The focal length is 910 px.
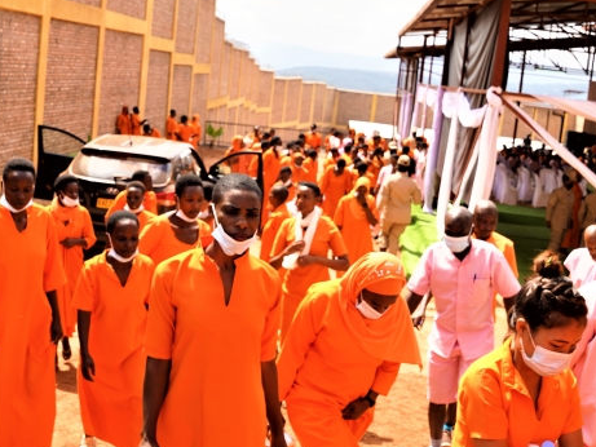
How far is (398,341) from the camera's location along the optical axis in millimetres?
4830

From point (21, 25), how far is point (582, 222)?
11918mm

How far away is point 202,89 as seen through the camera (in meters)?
42.0

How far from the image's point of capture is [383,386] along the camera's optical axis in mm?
4897

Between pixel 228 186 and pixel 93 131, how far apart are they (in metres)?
22.0

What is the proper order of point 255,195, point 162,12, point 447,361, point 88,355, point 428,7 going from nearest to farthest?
1. point 255,195
2. point 88,355
3. point 447,361
4. point 428,7
5. point 162,12

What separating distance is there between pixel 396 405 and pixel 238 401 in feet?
15.5

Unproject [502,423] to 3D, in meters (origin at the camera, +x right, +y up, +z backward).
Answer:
(0.73, -0.72, -3.34)

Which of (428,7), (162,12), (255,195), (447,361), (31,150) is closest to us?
(255,195)

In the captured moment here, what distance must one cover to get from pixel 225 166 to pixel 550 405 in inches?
777

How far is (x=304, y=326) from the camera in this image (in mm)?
4800

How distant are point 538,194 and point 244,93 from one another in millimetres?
35971

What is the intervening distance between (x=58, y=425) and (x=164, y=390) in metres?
3.38

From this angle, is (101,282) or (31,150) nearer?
(101,282)

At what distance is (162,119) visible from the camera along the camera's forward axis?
3433 cm

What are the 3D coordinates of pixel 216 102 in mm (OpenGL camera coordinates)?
(-4249, 6263, -46879)

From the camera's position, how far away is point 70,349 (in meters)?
8.95

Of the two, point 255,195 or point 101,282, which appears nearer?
point 255,195

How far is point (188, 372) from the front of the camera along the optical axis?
12.9ft

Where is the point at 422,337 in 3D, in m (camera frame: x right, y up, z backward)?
(1.41, -1.31, -10.60)

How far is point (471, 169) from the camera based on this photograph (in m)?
14.4

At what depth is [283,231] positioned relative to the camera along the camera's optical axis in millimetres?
8241

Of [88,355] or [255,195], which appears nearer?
[255,195]
